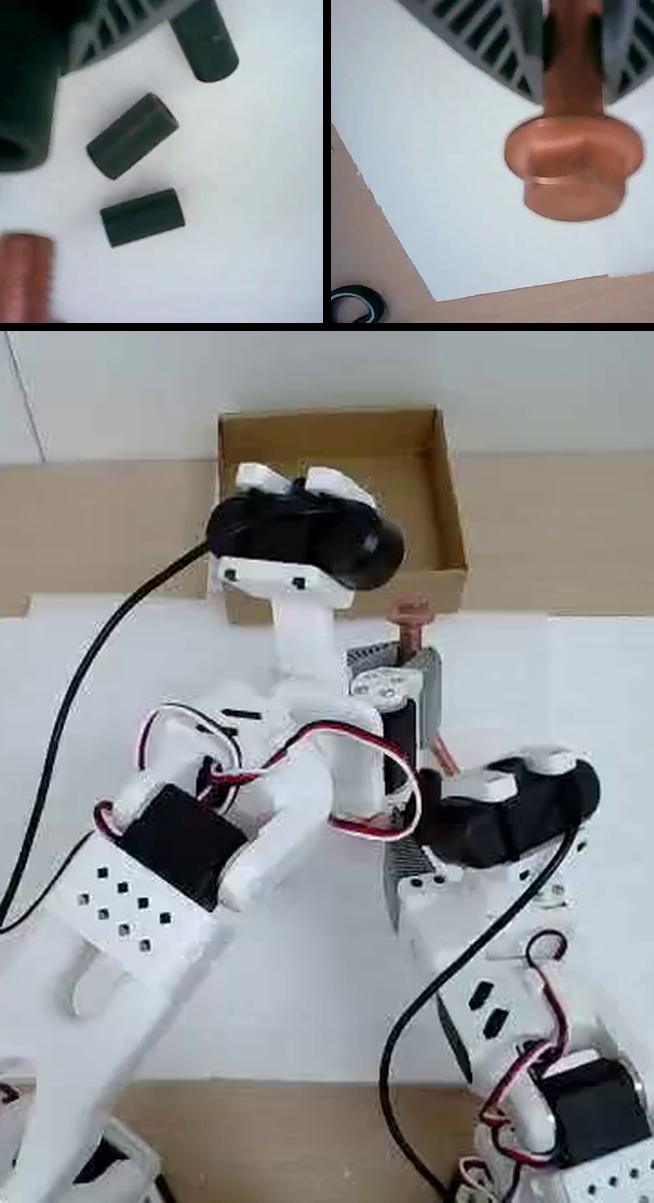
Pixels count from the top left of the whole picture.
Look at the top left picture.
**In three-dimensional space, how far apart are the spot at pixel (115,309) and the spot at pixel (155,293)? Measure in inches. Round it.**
around 1 in

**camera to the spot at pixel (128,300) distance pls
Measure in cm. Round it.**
around 21 cm

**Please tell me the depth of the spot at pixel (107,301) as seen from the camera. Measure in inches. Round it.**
around 8 in

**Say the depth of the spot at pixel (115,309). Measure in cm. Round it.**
around 21 cm

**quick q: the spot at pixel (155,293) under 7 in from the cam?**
no

